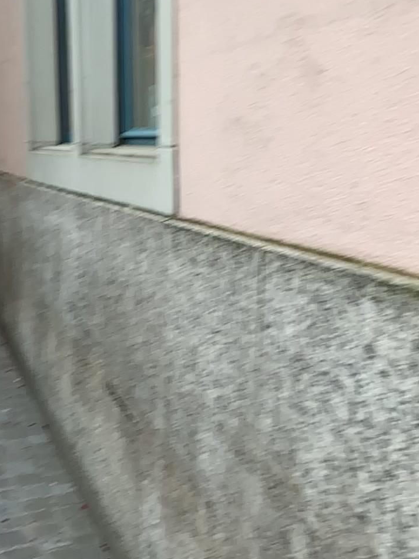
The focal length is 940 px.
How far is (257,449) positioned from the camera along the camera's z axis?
5.84 feet

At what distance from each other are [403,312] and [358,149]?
283mm

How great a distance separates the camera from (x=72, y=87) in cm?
384

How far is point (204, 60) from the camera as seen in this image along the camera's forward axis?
2.04 meters

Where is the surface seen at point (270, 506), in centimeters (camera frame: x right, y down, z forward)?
(11, 42, 173)

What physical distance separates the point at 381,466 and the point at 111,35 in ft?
7.72

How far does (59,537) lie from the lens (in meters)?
3.09

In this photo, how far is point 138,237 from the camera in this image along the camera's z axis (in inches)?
96.5

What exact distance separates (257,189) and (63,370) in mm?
1700

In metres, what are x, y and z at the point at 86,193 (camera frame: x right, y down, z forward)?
(-0.39, -0.27, 2.97)

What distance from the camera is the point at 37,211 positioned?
12.3 feet

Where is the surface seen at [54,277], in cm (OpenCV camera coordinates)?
(-56, -1, 342)

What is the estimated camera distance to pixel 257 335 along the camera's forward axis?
5.80 feet

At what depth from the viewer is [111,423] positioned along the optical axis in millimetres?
2722

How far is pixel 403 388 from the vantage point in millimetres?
1304
